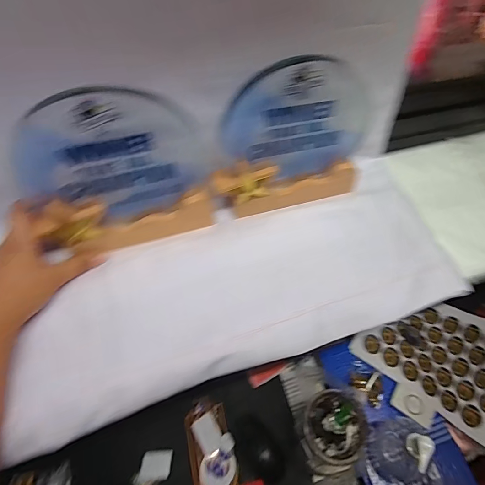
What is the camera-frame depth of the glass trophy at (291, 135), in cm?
40.9
